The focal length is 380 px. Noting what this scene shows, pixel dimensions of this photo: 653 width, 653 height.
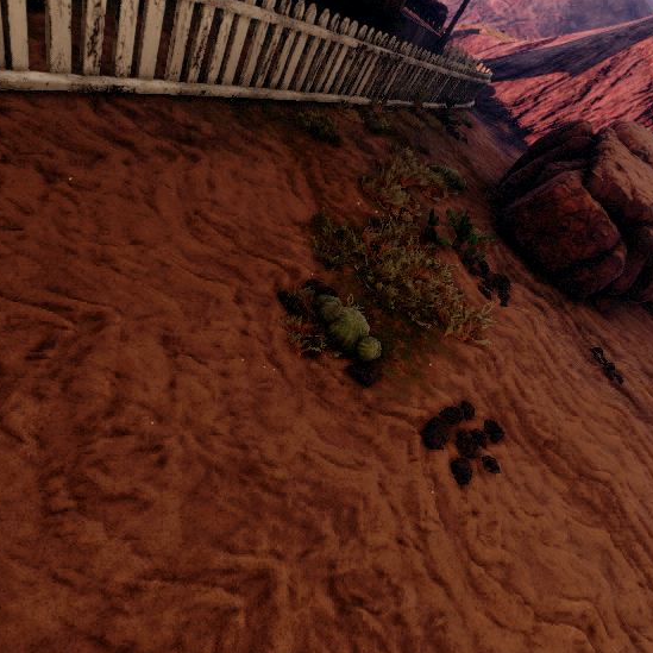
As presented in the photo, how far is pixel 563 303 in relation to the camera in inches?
212

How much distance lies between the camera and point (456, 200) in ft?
19.4

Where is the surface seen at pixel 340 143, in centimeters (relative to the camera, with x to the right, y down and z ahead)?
(18, -233, 496)

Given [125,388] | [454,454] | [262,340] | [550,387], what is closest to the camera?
[125,388]

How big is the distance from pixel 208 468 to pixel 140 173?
2216 millimetres

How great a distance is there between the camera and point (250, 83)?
4792 millimetres

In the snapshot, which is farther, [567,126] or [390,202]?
[567,126]

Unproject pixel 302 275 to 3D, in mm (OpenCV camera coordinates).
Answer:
(-178, -375, 2857)

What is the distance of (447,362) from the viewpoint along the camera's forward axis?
3076mm

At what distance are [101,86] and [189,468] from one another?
3.02 m

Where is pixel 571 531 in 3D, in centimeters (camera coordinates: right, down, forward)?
(166, 139, 254)

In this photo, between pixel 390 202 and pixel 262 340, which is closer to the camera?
pixel 262 340

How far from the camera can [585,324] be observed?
17.5ft

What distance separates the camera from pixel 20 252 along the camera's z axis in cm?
192

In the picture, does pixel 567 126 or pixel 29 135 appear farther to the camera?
pixel 567 126

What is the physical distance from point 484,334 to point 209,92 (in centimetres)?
360

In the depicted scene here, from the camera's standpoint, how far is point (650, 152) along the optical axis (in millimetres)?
6074

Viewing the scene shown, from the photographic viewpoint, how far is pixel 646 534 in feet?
9.60

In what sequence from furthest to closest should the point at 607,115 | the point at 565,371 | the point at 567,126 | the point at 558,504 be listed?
the point at 607,115, the point at 567,126, the point at 565,371, the point at 558,504

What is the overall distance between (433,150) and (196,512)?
23.7ft

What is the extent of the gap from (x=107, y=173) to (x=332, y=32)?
3.67m

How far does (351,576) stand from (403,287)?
7.48 ft

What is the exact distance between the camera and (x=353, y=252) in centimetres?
318
